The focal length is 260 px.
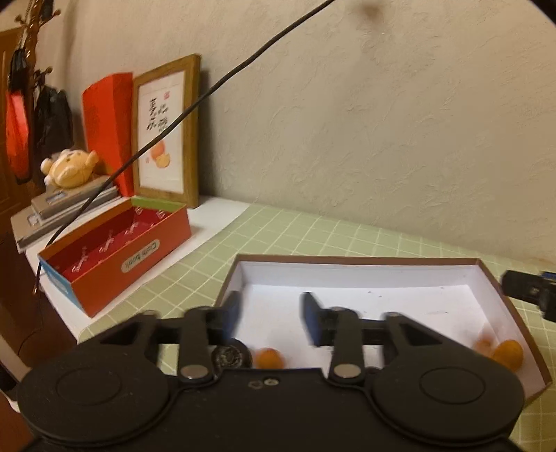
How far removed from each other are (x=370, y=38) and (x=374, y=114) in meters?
0.139

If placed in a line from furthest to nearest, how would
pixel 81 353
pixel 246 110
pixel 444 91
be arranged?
pixel 246 110 > pixel 444 91 > pixel 81 353

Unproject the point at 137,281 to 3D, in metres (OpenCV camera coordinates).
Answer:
(-0.199, 0.067, 0.340)

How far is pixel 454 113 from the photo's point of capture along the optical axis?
1.013 feet

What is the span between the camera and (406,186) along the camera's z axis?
1.339ft

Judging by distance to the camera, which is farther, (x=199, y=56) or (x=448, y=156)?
(x=199, y=56)

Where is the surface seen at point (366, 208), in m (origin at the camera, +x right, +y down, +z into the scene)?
(0.176, -0.052, 0.464)

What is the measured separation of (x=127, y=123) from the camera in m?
0.587

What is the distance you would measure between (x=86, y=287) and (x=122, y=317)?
0.060 metres

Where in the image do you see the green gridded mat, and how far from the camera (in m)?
(313, 229), 0.439 m

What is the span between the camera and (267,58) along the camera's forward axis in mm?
413

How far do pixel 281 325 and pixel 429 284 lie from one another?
20.4 cm

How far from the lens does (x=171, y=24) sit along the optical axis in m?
0.450

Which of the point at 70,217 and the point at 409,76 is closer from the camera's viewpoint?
the point at 409,76

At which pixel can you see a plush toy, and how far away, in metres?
(70, 169), 0.550 metres

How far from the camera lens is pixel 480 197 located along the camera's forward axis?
1.122ft

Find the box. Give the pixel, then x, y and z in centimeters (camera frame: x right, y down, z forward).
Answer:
[348, 266], at (8.9, 3.7, 30.0)

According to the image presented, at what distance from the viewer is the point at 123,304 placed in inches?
11.66

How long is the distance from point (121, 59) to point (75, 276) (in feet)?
2.247

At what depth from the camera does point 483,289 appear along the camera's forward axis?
24.8 centimetres

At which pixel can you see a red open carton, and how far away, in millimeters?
(139, 250), 339 millimeters

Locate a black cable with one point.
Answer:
[209, 94]
